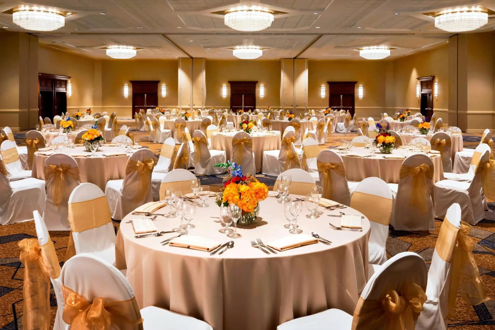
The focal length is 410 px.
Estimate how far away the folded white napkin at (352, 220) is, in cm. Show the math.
Endpoints: (341, 220), (361, 222)
Actual span ≈ 12.6 cm
Apparent span = sqrt((361 - 341)^2 + (222 - 220)^2) = 20 px
Distance from the camera = focal length * actual span / apparent span = 410 * 12.6 / 20 = 258.3 cm
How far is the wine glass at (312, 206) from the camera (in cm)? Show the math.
Endpoints: (312, 194), (312, 218)
Actual span ≈ 15.5 cm
Apparent span = 218 - 194 = 24 px
Distance from the camera = focal length * actual span / apparent span = 410 * 15.5 / 24 = 264.8 cm
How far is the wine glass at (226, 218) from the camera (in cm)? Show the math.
Endpoints: (227, 206), (225, 233)
Actual span ≈ 15.3 cm
Apparent span = sqrt((227 - 225)^2 + (233 - 206)^2) = 27 px
Distance from the camera = focal length * actual span / apparent span = 410 * 15.3 / 27 = 232.3 cm
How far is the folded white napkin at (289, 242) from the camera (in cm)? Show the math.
Endpoints: (270, 247), (312, 236)
Actual span ≈ 23.0 cm
Apparent span = sqrt((312 - 270)^2 + (247 - 236)^2) = 43 px
Distance from the camera = focal length * actual span / apparent span = 410 * 23.0 / 43 = 219.3 cm
